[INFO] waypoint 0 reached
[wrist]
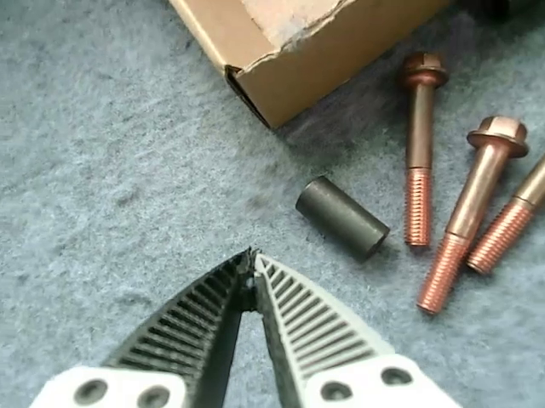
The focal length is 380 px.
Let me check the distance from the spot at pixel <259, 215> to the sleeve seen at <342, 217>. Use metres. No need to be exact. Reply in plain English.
I get 0.04 m.
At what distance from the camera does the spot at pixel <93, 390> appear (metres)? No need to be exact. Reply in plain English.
The depth is 0.07 m.
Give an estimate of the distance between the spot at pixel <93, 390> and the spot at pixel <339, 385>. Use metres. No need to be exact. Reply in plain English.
~0.05 m
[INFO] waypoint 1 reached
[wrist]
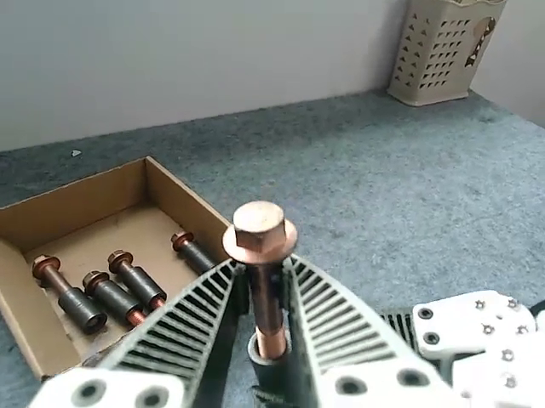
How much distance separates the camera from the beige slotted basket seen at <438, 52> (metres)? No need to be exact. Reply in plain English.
It's about 0.56 m away.
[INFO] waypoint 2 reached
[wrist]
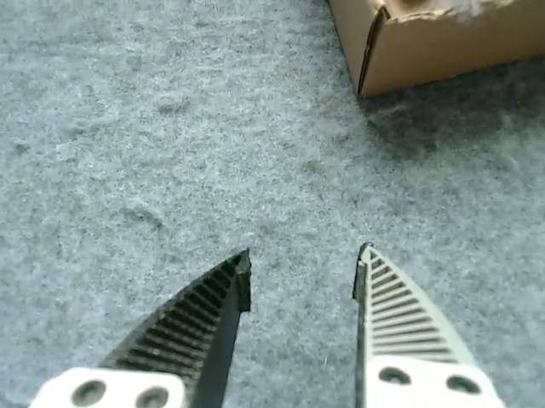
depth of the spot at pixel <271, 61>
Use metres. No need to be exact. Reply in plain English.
0.17 m, roughly.
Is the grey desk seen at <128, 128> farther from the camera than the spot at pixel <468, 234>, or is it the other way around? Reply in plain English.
The grey desk seen at <128, 128> sits farther back.
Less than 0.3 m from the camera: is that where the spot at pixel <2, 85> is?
Yes.
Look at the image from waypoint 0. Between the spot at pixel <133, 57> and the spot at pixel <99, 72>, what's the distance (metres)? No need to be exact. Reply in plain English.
0.02 m
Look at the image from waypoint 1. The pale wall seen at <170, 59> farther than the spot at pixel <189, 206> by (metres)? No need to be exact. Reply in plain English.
Approximately 0.12 m.
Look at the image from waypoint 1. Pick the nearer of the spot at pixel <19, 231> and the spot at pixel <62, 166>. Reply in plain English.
It looks like the spot at pixel <19, 231> is nearer.
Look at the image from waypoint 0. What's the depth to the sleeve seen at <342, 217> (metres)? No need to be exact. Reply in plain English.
0.14 m.
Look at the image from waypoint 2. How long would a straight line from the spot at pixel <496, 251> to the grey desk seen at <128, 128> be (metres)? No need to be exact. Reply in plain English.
My estimate is 0.16 m.
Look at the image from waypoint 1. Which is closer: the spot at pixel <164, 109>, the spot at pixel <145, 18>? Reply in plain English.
Should be the spot at pixel <145, 18>.
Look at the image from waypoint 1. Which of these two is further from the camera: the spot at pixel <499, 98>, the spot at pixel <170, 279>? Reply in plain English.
I think the spot at pixel <499, 98>.
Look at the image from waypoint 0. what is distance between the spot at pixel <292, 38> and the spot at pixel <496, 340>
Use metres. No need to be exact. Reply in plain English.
Best guess: 0.13 m.
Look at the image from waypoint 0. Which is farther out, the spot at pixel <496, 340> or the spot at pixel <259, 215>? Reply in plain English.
Looks like the spot at pixel <259, 215>.
